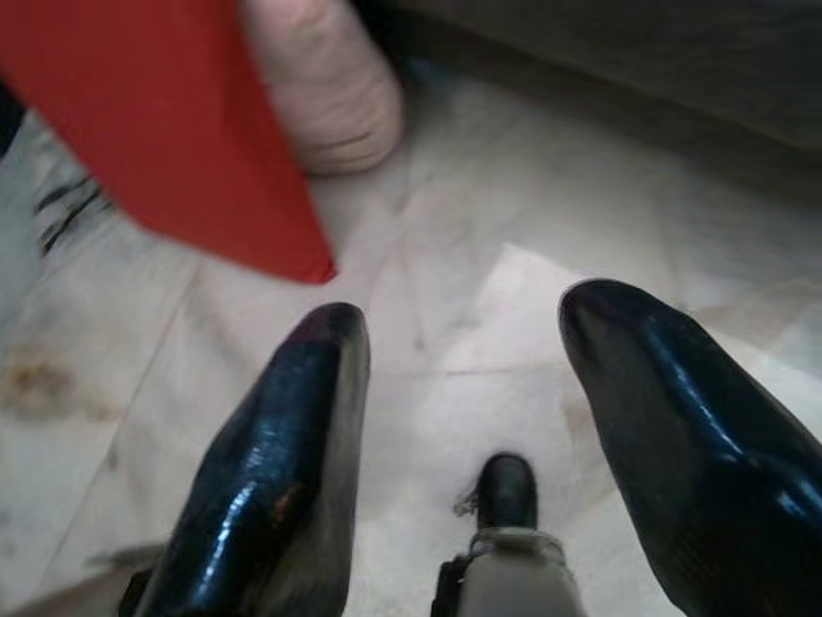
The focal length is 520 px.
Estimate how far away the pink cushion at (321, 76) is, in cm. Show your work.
Actual span ≈ 12.8 cm
Opposite edges: (270, 99), (380, 52)
Apparent span = √((380 - 270)² + (99 - 52)²) = 120 px
Distance = focal length · actual span / apparent span = 520 · 12.8 / 120 = 55.5 cm
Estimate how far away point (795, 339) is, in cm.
61.5
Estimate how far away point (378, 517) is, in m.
0.67
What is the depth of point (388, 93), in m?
0.59
